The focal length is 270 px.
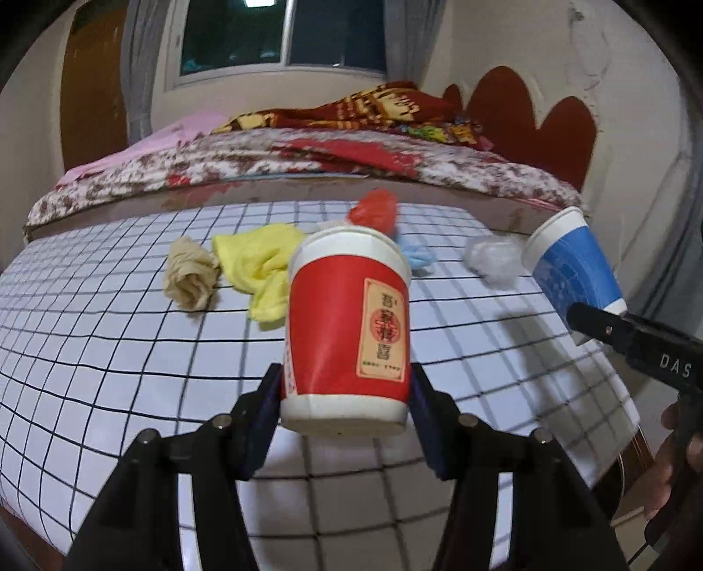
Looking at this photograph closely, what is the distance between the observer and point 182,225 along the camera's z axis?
1.236 ft

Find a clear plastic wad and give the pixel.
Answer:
[490, 257]

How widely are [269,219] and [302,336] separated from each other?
0.35m

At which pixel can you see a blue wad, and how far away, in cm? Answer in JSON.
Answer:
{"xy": [419, 257], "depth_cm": 29.5}

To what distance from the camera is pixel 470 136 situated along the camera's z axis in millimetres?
1135

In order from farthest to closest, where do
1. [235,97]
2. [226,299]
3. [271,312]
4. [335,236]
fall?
[235,97]
[226,299]
[271,312]
[335,236]

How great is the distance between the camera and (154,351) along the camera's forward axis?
0.19 metres

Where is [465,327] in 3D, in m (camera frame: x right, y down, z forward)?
(0.120, 0.027, 0.244)

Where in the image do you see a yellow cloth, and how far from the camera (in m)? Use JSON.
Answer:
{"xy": [261, 263], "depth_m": 0.245}

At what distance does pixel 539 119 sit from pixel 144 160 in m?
1.48

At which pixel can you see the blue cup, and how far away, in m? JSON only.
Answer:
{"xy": [571, 268], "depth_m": 0.133}

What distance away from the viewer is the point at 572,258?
133 mm

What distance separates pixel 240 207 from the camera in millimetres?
436

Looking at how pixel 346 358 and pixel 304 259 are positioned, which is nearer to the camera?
pixel 346 358

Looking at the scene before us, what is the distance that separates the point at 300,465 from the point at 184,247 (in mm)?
237

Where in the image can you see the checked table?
(110, 351)

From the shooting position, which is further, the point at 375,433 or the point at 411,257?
the point at 411,257

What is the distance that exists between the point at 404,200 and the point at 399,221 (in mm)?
163

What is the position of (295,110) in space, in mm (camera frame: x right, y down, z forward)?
(-266, -1064, 1219)

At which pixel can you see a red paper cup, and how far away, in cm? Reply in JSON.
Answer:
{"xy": [346, 325], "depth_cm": 9.7}

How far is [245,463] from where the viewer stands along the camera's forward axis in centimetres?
6.1

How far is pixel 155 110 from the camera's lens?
1.21 metres

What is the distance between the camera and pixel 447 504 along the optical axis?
4.75 inches
